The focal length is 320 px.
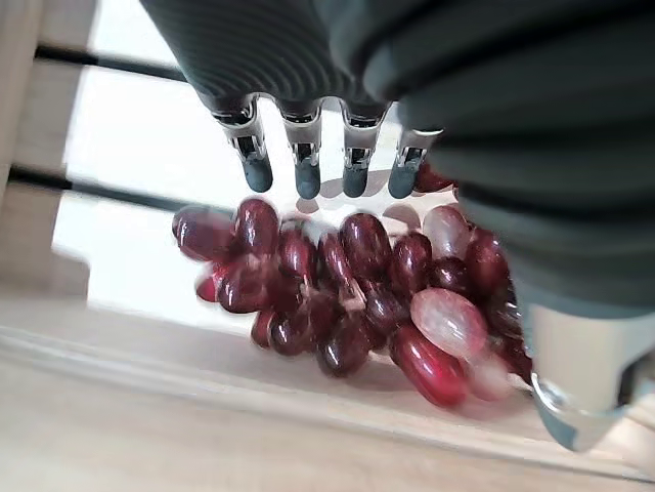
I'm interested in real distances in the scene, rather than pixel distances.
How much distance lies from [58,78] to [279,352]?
216 millimetres

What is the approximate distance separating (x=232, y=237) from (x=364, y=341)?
0.284 ft

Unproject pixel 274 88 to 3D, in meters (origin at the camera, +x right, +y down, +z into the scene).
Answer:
(-0.015, -0.045, 0.081)

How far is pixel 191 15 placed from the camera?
0.201 ft

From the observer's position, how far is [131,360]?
0.515 ft

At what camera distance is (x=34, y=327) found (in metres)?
0.164

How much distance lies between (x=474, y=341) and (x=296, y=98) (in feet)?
0.424

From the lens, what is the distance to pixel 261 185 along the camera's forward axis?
0.157m

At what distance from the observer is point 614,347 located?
0.068 meters

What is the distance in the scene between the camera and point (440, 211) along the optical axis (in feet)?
0.590

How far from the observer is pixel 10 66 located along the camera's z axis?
0.189 metres

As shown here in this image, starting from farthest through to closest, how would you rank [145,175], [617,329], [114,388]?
[145,175] → [114,388] → [617,329]

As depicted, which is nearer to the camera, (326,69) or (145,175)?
(326,69)

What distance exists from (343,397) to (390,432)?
2.8 cm

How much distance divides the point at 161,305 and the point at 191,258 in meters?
0.059

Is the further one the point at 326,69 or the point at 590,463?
the point at 590,463

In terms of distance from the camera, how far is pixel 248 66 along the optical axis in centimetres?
7.3

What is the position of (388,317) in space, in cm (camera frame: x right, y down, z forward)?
(2.8, 2.6, 16.6)

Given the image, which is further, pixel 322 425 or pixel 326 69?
pixel 322 425

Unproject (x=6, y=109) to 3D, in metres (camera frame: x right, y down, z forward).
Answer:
(-0.197, -0.095, 0.190)

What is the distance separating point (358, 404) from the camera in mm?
160

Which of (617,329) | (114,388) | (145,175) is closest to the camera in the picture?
(617,329)

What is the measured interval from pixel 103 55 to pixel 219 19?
0.644ft
